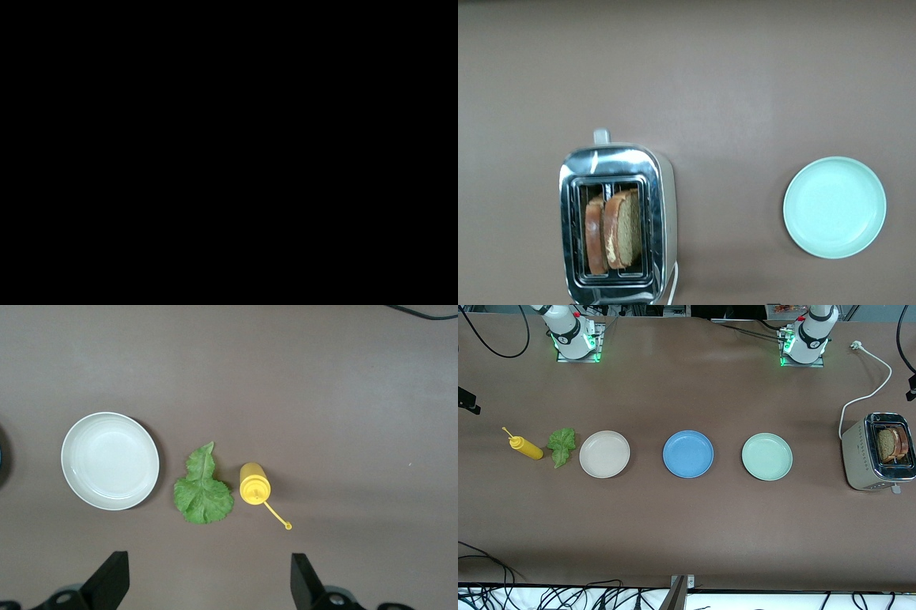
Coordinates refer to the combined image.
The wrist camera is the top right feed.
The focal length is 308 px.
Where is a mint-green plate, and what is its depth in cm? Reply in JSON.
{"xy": [835, 207], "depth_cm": 60.8}
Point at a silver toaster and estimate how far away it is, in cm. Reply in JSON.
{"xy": [663, 190], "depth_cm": 45.7}
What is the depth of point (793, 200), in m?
0.61
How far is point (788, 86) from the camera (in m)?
0.60
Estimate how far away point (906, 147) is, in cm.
60.0
